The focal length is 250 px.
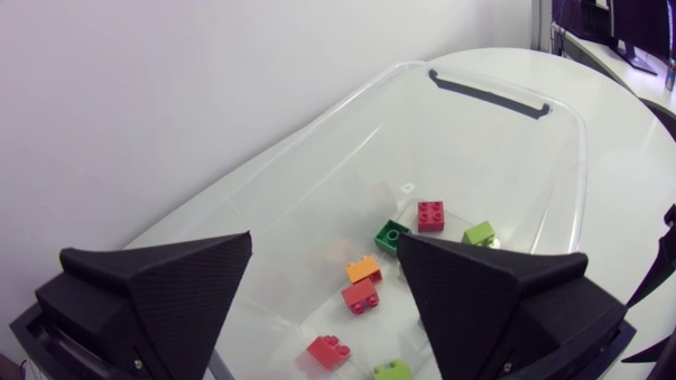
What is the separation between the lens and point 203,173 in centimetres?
45.2

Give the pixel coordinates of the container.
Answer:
[311, 158]

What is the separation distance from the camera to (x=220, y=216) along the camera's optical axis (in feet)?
0.50

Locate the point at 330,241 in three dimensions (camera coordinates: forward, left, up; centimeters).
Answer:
(23.6, 0.7, -4.9)

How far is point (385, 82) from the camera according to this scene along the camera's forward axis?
0.702 ft

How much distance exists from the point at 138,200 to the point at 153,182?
0.05 m

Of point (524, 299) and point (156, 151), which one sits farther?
point (156, 151)

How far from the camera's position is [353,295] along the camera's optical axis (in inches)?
9.25

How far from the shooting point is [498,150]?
21.2 centimetres

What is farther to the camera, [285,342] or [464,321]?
[285,342]

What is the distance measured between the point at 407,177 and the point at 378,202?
58 millimetres

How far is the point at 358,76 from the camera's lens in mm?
531

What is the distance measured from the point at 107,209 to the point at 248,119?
355 millimetres

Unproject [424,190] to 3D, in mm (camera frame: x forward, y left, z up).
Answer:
(337, -119, -1)

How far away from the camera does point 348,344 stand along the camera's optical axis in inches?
9.11

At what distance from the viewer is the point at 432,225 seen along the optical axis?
0.932 ft

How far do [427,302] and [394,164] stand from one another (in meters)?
0.20

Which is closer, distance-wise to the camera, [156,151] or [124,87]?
[124,87]
